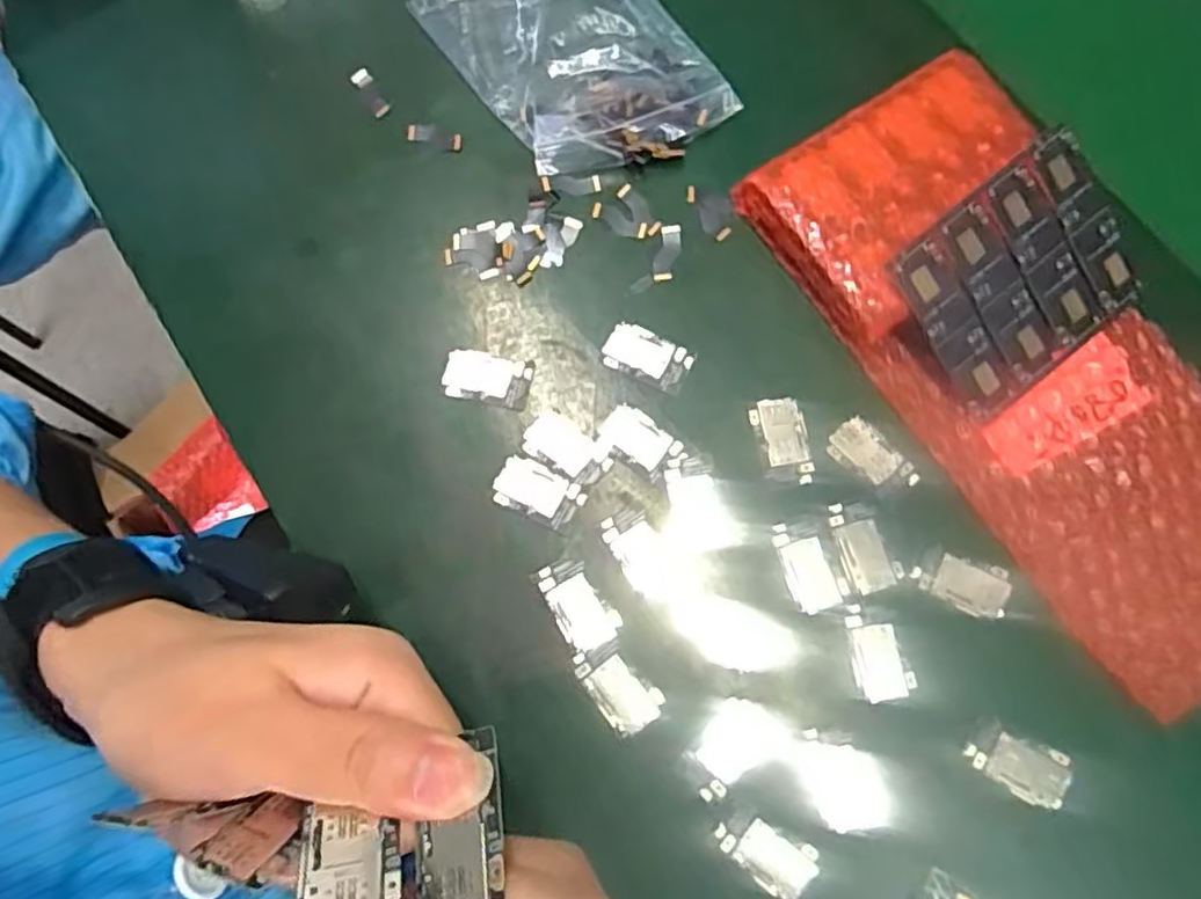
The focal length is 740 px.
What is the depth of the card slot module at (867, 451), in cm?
31.3
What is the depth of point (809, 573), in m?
0.302
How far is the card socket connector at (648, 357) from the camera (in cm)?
32.8
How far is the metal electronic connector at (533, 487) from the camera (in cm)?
31.6
